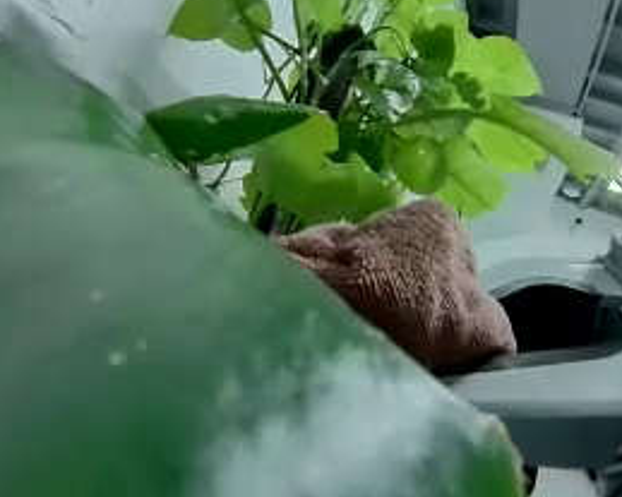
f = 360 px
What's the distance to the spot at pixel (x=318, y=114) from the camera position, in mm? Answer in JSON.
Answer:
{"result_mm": 242}
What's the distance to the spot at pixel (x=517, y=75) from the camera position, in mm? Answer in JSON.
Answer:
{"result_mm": 576}
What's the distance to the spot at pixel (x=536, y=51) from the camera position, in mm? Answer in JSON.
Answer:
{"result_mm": 2232}
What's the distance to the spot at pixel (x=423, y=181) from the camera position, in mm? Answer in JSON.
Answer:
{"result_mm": 408}
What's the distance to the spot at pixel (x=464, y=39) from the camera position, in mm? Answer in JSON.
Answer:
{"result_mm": 428}
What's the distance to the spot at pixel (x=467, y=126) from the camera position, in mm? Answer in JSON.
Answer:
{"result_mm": 525}
